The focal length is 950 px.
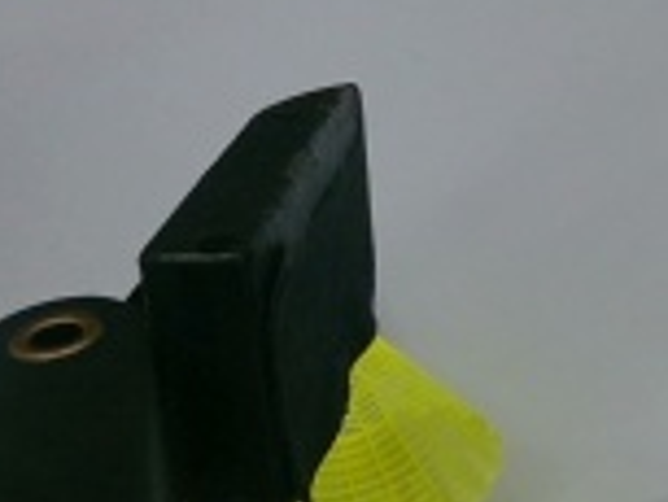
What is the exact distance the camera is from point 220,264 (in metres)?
0.075

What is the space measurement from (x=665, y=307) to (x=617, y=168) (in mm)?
57

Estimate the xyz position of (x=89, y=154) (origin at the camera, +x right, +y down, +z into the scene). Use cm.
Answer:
(-7.7, -3.2, 33.2)

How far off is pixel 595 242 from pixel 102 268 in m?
0.155

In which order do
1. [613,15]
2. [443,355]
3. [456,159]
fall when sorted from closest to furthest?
[443,355], [456,159], [613,15]

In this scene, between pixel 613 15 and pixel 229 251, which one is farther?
pixel 613 15

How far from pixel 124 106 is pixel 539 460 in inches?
7.19

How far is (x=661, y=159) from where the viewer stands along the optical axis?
0.326 metres

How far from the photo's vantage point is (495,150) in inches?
12.97

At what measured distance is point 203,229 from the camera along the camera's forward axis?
0.263 ft

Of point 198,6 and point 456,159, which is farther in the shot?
point 198,6

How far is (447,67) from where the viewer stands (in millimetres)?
350

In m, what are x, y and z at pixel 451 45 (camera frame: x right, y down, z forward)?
(0.045, -0.078, 0.356)

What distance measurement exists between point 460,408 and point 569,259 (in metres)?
0.074

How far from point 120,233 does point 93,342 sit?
0.243m

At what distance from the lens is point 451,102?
342mm

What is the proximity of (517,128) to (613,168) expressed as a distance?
1.47 inches

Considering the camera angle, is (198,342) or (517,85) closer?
(198,342)

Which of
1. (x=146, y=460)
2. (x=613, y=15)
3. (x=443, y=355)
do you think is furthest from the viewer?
(x=613, y=15)

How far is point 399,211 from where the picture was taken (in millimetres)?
318

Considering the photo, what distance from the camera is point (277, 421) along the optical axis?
8.1 centimetres

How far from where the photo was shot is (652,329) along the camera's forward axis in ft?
0.954

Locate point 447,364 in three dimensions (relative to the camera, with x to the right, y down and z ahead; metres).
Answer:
(0.035, 0.034, 0.288)
